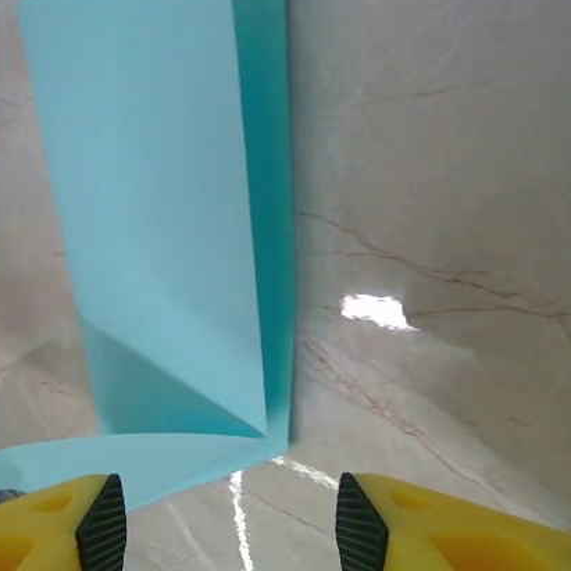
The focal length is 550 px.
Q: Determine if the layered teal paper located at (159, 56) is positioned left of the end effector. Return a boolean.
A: True
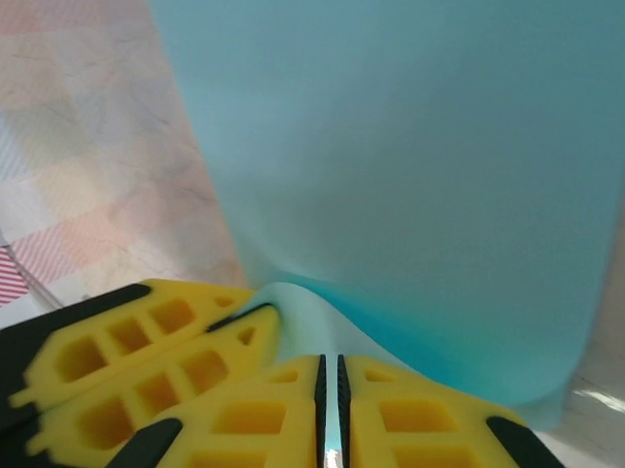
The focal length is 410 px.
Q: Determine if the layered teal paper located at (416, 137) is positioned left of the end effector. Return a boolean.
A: False
